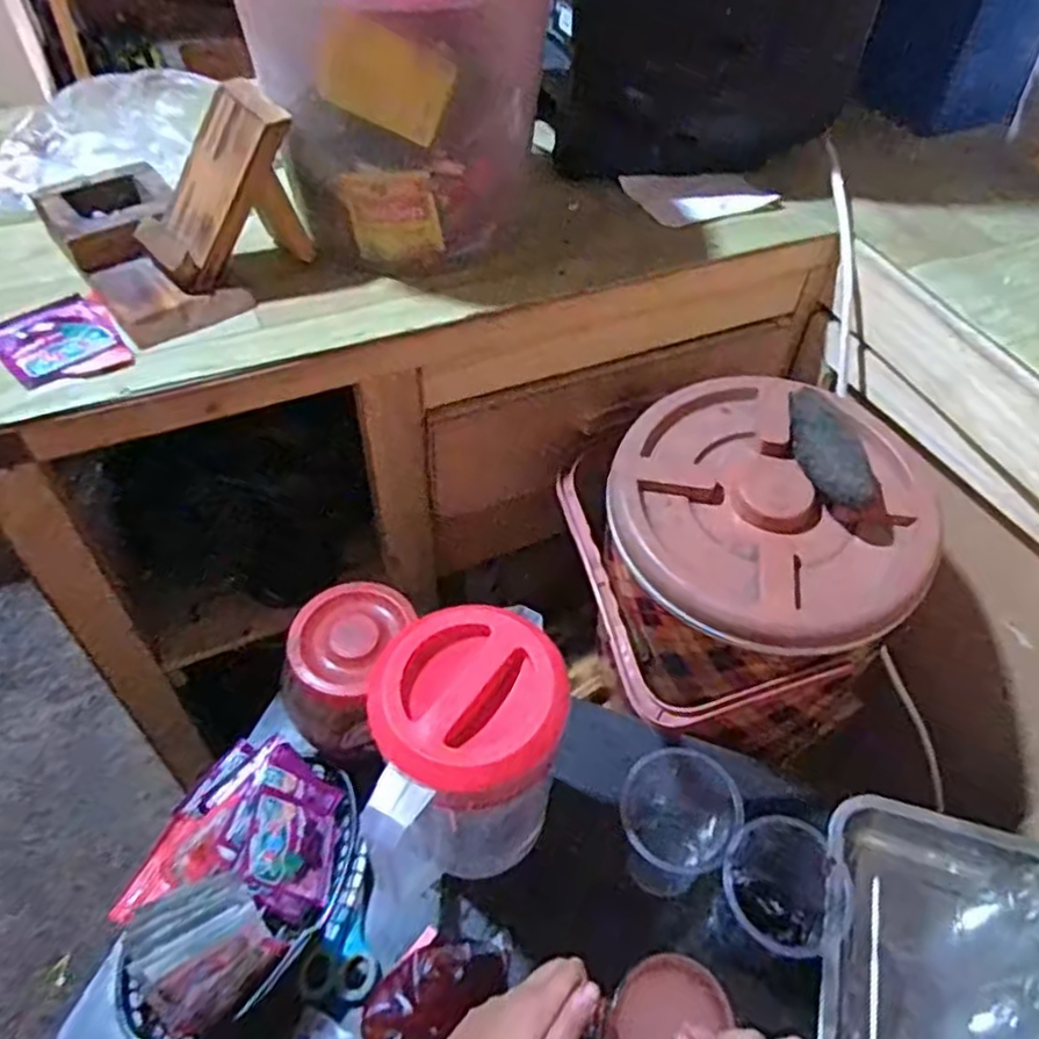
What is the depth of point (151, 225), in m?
0.576
